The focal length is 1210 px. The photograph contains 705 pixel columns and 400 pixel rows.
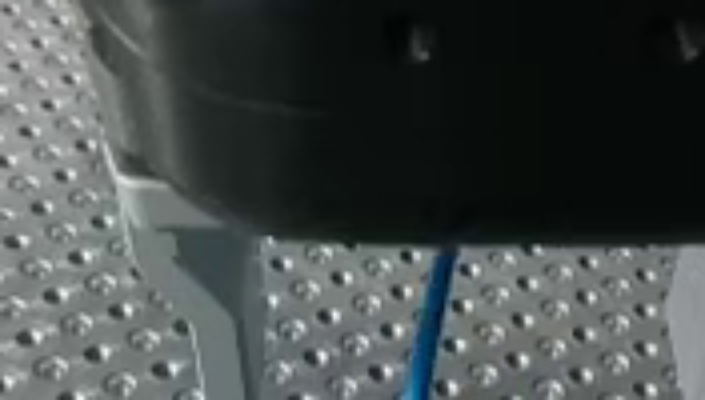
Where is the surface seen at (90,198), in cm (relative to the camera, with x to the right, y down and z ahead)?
(-8.7, 0.0, 41.0)

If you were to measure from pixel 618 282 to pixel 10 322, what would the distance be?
7.80 inches

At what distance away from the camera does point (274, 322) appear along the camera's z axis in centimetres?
37.0

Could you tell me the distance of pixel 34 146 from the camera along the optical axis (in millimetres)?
428

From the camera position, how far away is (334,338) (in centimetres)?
36.8

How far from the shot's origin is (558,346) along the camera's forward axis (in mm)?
380

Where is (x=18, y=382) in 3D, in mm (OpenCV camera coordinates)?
(-92, 50, 334)

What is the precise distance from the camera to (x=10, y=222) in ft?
1.28

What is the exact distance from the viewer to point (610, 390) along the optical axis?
1.194 ft

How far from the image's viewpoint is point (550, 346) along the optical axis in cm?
38.0

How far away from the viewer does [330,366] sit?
35.7cm

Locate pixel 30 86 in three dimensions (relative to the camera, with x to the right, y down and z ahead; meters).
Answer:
(-0.120, -0.042, 0.462)

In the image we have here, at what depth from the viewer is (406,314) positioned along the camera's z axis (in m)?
0.38
